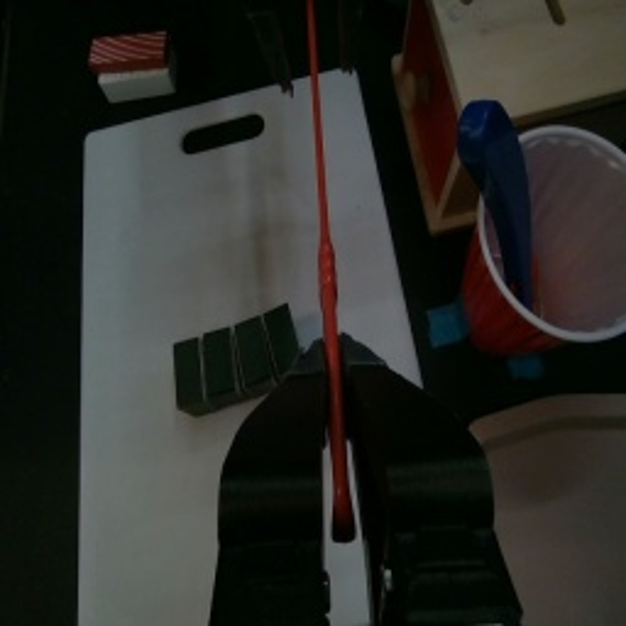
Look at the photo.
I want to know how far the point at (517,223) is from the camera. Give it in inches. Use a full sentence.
From where the picture was taken, the point at (517,223) is about 8.6 inches away.
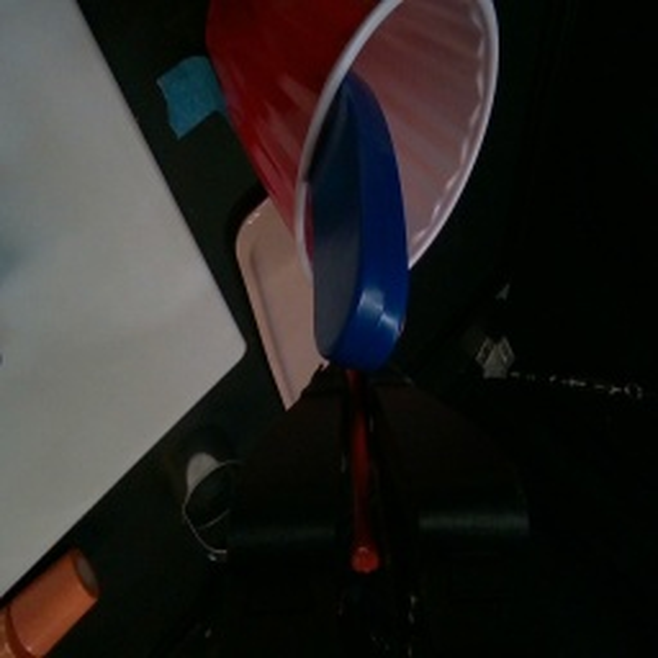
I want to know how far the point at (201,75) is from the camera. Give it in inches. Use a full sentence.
From where the picture was taken, the point at (201,75) is about 8.0 inches away.
